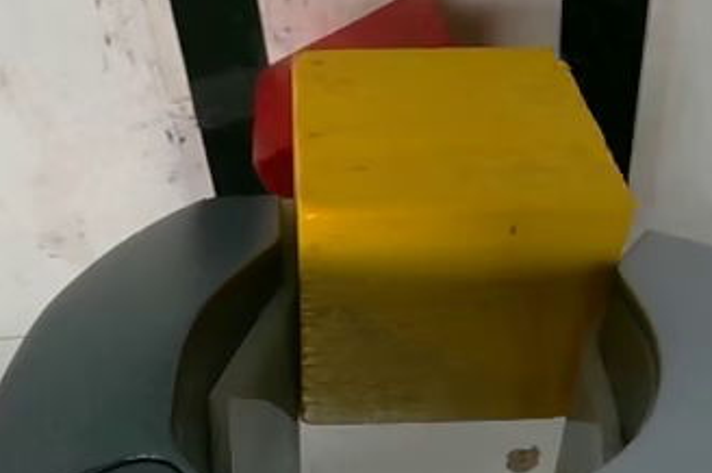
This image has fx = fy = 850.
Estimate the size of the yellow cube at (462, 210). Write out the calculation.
Physical size ≈ 5.3 cm
Opposite edges: (460, 48), (466, 419)
Size in pixels = √((466 - 460)² + (419 - 48)²) = 371 px
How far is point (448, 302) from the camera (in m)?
0.101
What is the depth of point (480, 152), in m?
0.102
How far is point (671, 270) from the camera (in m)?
0.092
